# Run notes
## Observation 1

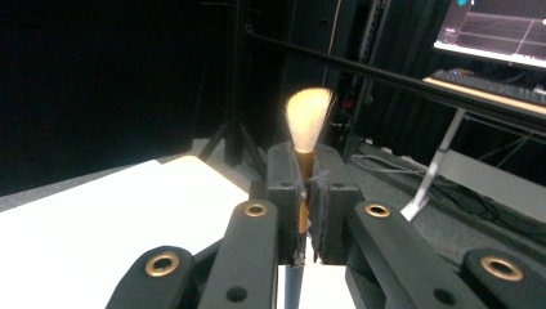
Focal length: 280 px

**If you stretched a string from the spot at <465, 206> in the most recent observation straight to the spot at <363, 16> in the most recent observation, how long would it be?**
Roughly 1.35m.

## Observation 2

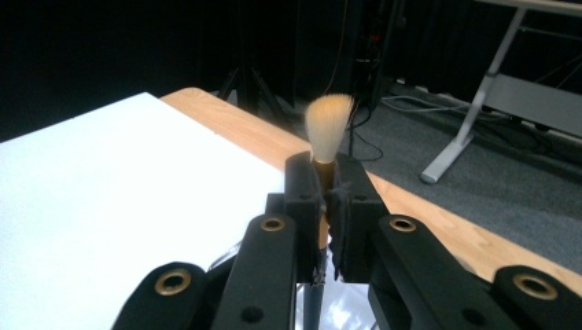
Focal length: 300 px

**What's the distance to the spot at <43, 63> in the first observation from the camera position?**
Roughly 0.91m.

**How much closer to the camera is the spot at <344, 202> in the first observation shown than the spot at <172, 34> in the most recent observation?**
1.14m.

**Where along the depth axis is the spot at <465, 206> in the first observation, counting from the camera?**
Roughly 1.67m.

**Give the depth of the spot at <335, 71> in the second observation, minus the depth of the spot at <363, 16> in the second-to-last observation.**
-0.34m.

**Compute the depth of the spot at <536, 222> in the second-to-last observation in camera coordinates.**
Roughly 1.64m.

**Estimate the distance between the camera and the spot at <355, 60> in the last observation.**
Roughly 1.47m.

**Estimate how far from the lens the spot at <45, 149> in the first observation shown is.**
Roughly 1.02m.

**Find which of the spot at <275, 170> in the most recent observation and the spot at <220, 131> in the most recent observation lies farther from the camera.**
The spot at <220, 131> in the most recent observation.

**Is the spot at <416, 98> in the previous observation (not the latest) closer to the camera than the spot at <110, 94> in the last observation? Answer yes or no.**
No.

